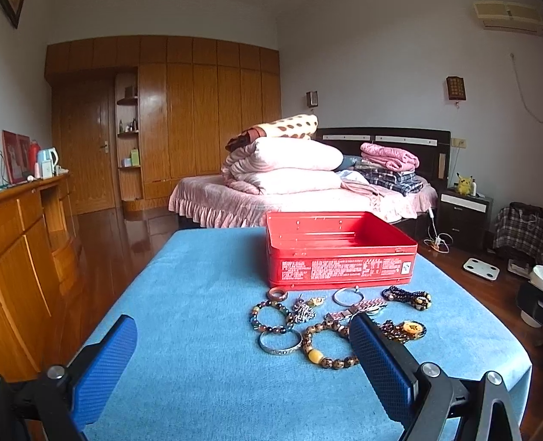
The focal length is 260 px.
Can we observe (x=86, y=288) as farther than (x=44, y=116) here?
No

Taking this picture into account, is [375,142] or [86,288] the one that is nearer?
[86,288]

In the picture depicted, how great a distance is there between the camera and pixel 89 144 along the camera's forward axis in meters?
3.041

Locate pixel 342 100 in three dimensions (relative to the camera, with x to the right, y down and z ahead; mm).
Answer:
(958, -1577, 3118)

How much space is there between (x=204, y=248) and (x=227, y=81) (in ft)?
12.158

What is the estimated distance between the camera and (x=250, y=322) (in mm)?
309

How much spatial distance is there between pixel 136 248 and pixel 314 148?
61.81 inches

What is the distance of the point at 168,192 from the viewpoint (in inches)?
133.42

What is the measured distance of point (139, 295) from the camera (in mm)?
356

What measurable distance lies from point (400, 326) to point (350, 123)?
324.4 centimetres

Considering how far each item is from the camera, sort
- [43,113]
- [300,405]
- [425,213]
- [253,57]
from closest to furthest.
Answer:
[300,405]
[425,213]
[43,113]
[253,57]

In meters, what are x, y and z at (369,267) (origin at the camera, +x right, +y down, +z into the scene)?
(0.153, 0.070, 0.382)

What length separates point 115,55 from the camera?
254.0cm

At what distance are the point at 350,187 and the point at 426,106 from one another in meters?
1.581

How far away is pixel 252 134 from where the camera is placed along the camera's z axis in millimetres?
1358

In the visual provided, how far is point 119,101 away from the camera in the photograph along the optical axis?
2.914 m

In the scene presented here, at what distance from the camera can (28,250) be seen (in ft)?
2.342

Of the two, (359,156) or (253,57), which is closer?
(359,156)

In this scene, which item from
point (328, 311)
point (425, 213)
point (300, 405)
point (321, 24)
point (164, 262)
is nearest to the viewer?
point (300, 405)

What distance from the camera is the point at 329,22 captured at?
2899mm

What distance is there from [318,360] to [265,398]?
69 mm

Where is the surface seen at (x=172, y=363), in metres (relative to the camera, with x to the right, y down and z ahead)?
(-0.100, 0.148, 0.229)

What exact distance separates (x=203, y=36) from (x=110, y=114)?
5.932 feet
